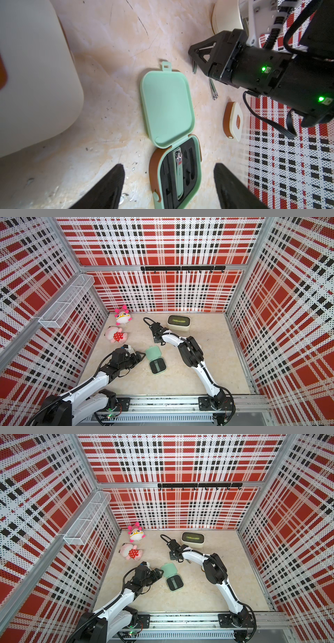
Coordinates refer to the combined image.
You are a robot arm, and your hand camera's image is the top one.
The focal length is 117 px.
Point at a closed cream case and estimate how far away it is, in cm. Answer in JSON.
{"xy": [233, 121], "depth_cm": 35.6}
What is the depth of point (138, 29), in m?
0.158
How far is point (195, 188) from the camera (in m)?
0.225
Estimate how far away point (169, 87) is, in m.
0.194
